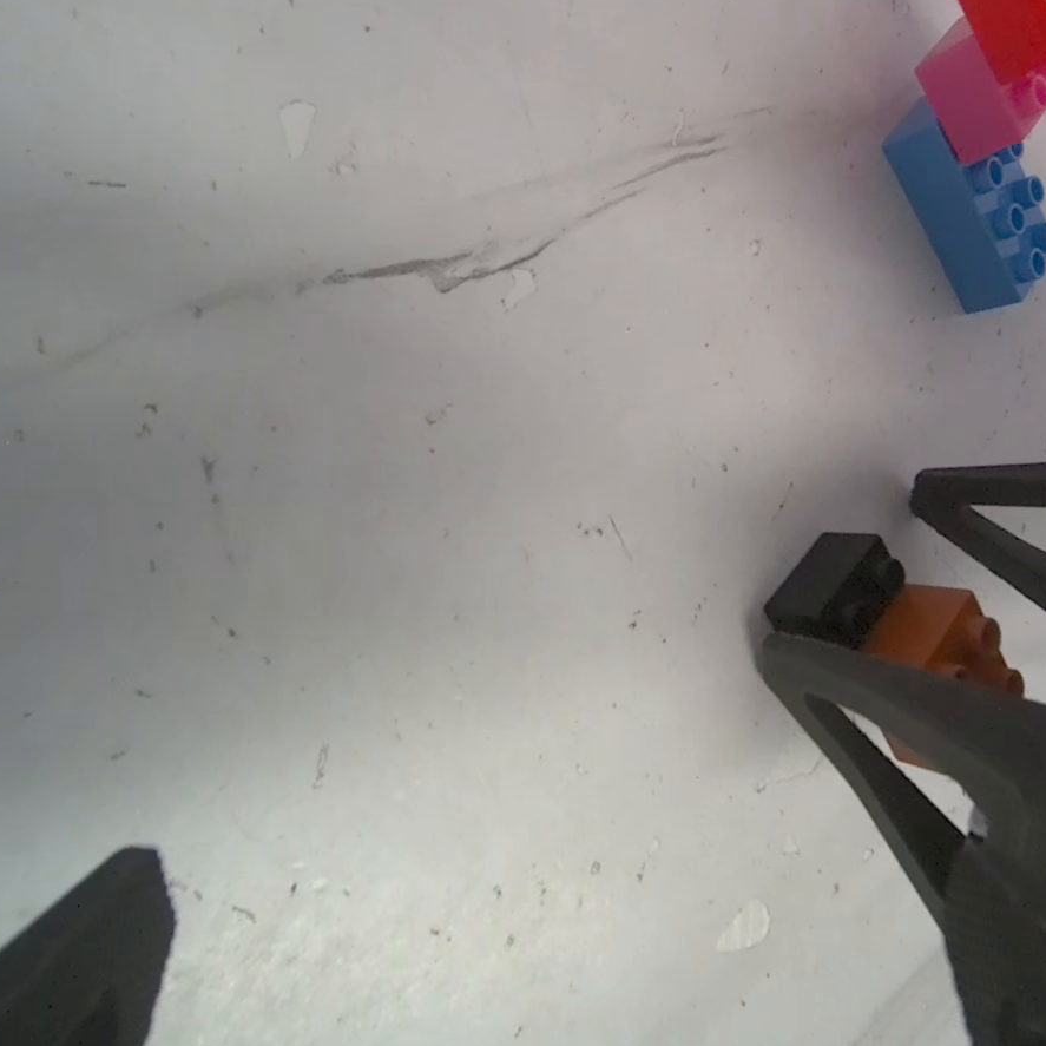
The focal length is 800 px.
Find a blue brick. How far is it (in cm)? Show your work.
Pixel: (977, 202)
Edges: (921, 224), (1024, 172)
Size in the image = √((1024 - 921)² + (224 - 172)²) = 115 px
Actual size ≈ 3.6 cm
Distance from the camera = focal length · actual size / size in the image = 800 · 3.6 / 115 = 25.0 cm
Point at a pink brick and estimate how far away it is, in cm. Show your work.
Pixel: (984, 109)
Edges: (935, 47), (1033, 126)
Size in the image = √((1033 - 935)² + (126 - 47)²) = 126 px
Actual size ≈ 3.4 cm
Distance from the camera = focal length · actual size / size in the image = 800 · 3.4 / 126 = 21.6 cm
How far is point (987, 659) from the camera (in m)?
0.213
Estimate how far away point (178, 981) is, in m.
0.138
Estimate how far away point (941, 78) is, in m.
0.227
